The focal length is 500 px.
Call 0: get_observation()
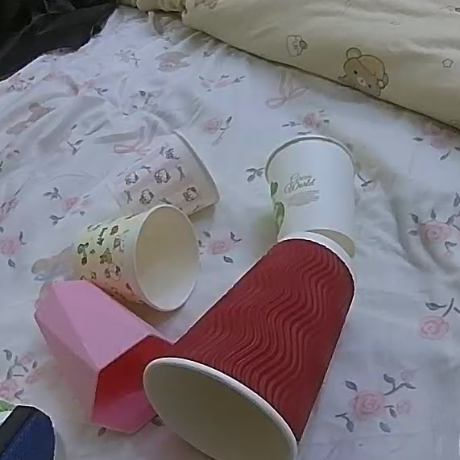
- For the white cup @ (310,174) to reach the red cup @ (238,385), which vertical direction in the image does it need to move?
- down
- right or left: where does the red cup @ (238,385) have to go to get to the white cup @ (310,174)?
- right
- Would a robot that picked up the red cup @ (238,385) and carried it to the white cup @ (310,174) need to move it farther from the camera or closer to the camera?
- farther
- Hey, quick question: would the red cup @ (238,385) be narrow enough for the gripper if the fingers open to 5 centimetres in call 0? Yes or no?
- no
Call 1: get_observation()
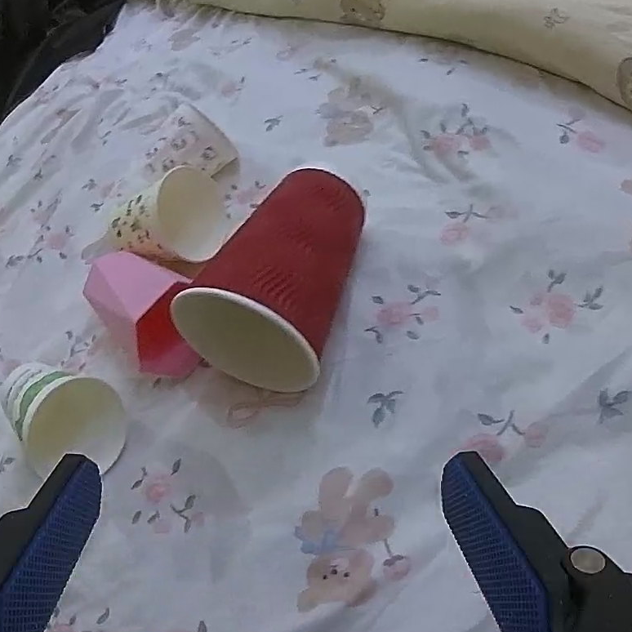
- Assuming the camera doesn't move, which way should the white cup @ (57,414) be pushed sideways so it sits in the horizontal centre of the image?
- right
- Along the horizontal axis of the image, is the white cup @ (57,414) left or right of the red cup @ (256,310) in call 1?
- left
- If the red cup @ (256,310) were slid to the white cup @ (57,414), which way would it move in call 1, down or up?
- down
